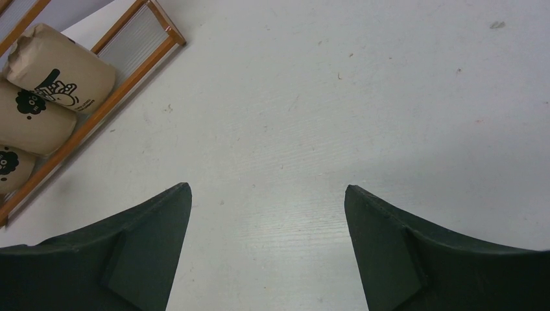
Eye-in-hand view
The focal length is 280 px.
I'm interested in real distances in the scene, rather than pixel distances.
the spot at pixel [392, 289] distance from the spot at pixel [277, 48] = 13.0 in
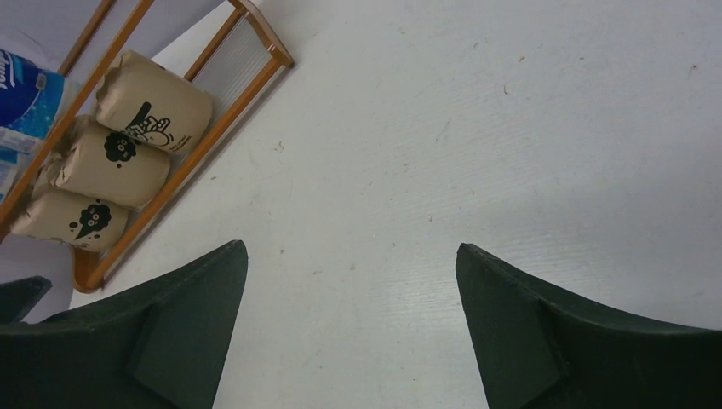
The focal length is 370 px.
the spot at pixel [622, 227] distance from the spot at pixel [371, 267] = 7.1 in
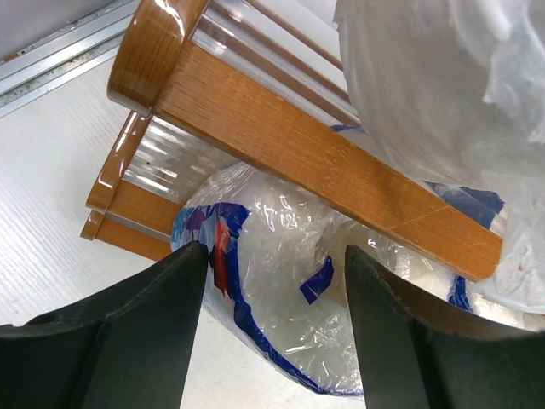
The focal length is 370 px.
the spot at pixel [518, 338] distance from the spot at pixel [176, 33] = 3.4 in
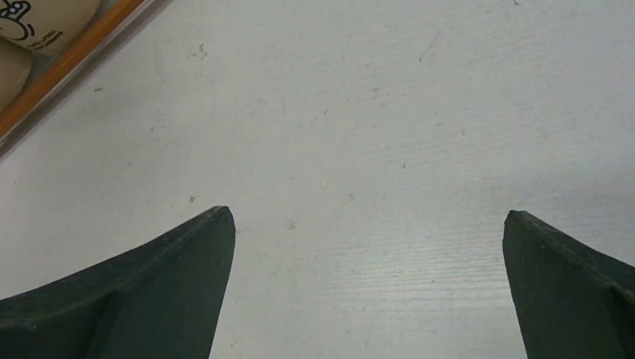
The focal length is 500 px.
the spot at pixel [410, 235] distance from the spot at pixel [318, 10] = 7.3 in
